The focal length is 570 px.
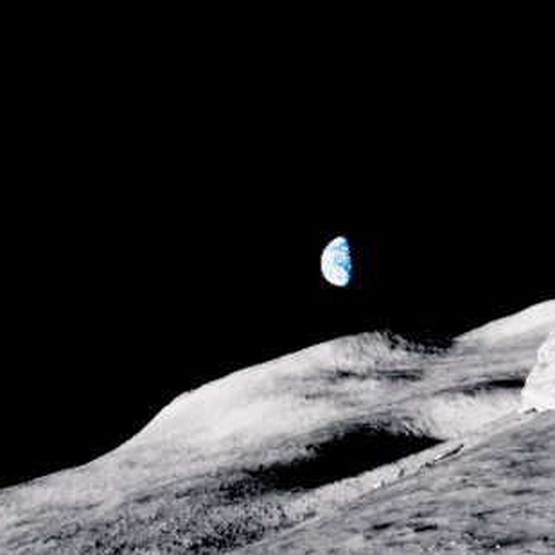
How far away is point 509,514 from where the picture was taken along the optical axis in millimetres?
8326

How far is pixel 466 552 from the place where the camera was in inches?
285

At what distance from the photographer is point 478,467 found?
14.4 m

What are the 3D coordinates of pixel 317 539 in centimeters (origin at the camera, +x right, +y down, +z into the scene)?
(106, 691, 1417)

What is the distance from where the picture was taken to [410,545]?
29.3ft

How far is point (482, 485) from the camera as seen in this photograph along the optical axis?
37.8ft

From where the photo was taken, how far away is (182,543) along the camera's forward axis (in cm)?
7132

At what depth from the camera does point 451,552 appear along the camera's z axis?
296 inches

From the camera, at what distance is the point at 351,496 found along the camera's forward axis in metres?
65.7

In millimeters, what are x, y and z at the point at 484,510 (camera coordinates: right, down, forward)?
(3654, 4163, 9209)

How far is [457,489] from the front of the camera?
12.6 meters
